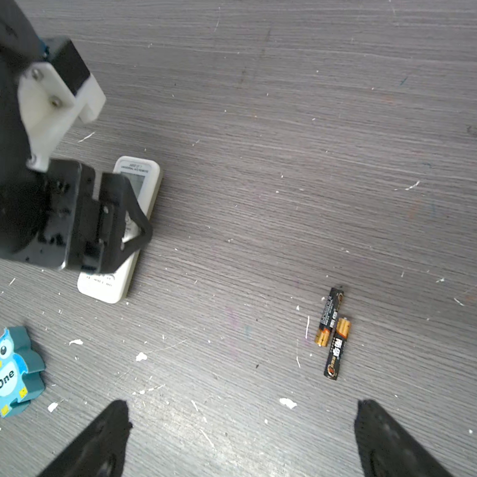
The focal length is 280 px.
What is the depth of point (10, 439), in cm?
28.4
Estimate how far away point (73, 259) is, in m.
0.183
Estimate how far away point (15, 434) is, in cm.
28.4
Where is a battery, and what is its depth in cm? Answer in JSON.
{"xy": [337, 293], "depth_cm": 22.1}
